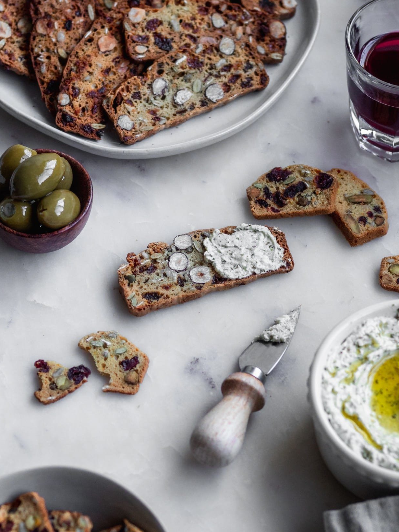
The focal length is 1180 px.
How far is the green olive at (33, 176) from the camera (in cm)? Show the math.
Edges: (10, 191), (64, 162)
True span across the view ≈ 3.8 cm
Span in pixels = √((64 - 10)² + (191 - 162)²) = 61 px
Distance = focal length × true span / span in pixels = 1180 × 3.8 / 61 = 73.5 cm
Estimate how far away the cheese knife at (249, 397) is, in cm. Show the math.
Edges: (296, 308), (210, 466)
True span across the view ≈ 10.7 cm
Span in pixels = √((296 - 210)² + (466 - 308)²) = 180 px
Distance = focal length × true span / span in pixels = 1180 × 10.7 / 180 = 70.1 cm
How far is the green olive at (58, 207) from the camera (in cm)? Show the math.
Edges: (36, 209), (80, 209)
True span across the view ≈ 2.7 cm
Span in pixels = 80 - 36 = 44 px
Distance = focal length × true span / span in pixels = 1180 × 2.7 / 44 = 72.4 cm
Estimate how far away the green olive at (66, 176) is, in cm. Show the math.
Edges: (63, 157), (56, 189)
True span across the view ≈ 2.1 cm
Span in pixels = √((63 - 56)² + (189 - 157)²) = 33 px
Distance = focal length × true span / span in pixels = 1180 × 2.1 / 33 = 75.1 cm
